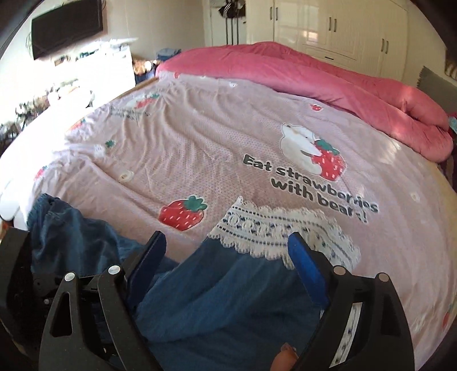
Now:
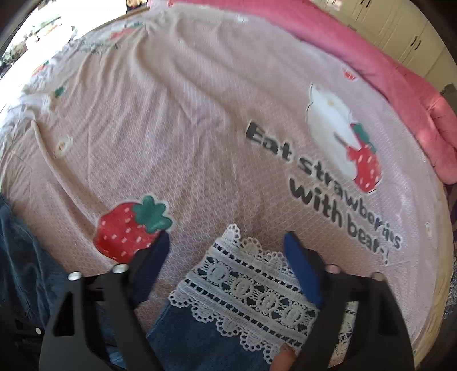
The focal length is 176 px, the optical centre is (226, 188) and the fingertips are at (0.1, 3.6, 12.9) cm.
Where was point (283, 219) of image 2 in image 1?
[269, 197]
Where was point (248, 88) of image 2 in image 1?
[242, 136]
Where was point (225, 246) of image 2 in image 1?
[236, 205]
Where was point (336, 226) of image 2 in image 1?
[307, 199]
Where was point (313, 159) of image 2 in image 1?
[285, 167]
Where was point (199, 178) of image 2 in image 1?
[220, 184]
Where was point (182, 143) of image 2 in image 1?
[208, 169]
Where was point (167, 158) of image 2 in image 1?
[201, 177]
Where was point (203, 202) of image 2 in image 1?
[223, 194]
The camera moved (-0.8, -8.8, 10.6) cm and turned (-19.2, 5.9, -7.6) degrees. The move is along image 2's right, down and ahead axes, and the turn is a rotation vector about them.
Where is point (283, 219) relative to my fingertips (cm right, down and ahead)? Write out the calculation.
Match in image 1: (269, 197)
Lens distortion: small
With the camera's turn undone = (269, 197) rotated by (19.2, -5.9, 7.6) degrees = (254, 142)
Disparity in y = 142 - 219 = -77 px
Pixels from centre = 142 - 188 = -46 px
Depth = (focal length * move down - pixels from centre * move ahead) / disparity = (176 * (-8.8) - (-46) * 10.6) / (-77) = (-1548.8 - (-487.6)) / (-77) = -1061.2 / (-77) = 13.8 cm
Right of the camera ~ 4.7 cm
Down from the camera ~ 2.6 cm
Offset = (right, down, depth) - fingertips = (4.7, 2.6, 13.8) - (0.1, 3.6, 12.9) = (4.6, -1.0, 0.9) cm
Is that point where the fingertips would close? maybe
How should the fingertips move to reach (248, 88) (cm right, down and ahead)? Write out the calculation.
Match in image 1: (242, 136)
Lens distortion: too large to triangulate
Estimated depth ~ 19.0 cm
Right of the camera ~ 2.7 cm
Down from the camera ~ -12.2 cm
Offset = (right, down, depth) - fingertips = (2.7, -12.2, 19.0) - (0.1, 3.6, 12.9) = (2.6, -15.8, 6.1) cm
Is that point where the fingertips would close? no
